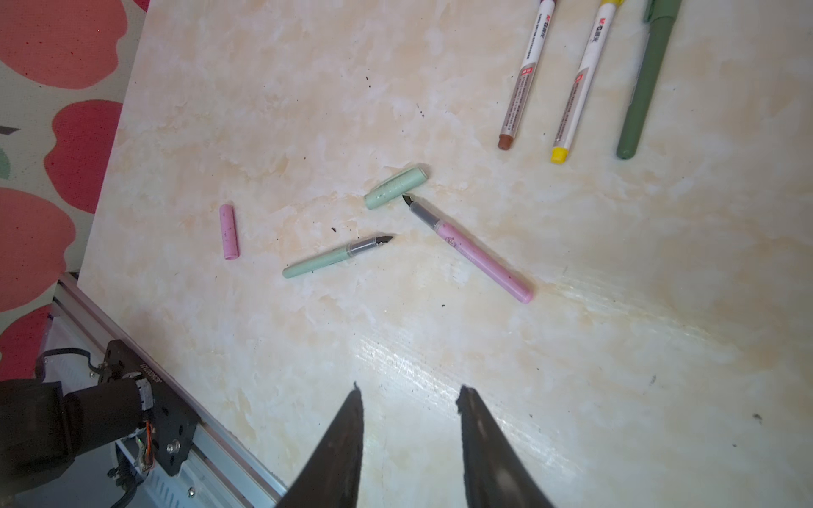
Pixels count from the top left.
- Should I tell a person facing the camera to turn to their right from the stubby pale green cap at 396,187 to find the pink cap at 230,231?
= yes
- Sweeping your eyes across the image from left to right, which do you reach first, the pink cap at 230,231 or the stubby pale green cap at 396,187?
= the pink cap
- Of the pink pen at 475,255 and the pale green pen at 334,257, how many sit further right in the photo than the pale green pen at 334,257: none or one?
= one
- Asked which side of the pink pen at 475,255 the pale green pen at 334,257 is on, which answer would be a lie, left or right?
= right
